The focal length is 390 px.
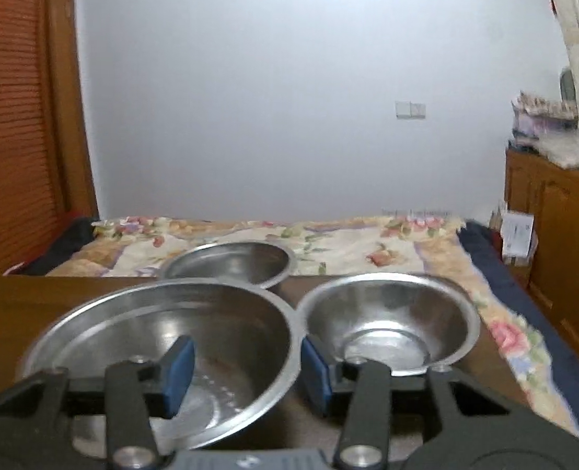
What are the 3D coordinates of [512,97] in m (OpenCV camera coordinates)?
(1.230, -0.755, 1.759)

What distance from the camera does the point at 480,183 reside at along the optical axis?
76.31 inches

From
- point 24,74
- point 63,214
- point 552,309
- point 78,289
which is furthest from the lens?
point 552,309

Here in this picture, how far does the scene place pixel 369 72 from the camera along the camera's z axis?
72.50 inches

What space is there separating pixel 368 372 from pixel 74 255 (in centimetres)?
122.6

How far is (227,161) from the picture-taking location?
206.2 cm

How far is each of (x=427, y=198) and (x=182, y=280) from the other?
6.378 feet

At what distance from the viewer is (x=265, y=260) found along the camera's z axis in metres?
0.363

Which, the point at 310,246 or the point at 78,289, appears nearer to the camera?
the point at 78,289

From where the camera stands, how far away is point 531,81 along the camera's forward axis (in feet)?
5.601

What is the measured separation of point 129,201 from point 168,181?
11.70 inches

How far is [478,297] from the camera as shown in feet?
2.747

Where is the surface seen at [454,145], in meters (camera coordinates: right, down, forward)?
(0.888, -0.482, 1.901)

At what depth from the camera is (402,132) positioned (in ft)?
6.298

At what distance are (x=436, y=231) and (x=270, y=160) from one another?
3.514ft

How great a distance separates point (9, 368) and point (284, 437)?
0.784 ft

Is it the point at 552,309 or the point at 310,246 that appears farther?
the point at 552,309

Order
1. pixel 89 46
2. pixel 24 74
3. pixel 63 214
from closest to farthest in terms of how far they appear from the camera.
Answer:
pixel 24 74, pixel 63 214, pixel 89 46

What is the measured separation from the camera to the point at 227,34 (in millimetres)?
1835

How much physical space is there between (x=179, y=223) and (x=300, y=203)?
2.697 ft

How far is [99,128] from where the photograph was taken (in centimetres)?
207.1

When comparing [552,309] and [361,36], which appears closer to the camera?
[552,309]

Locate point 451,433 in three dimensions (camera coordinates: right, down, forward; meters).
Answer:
(0.030, 0.035, 0.058)
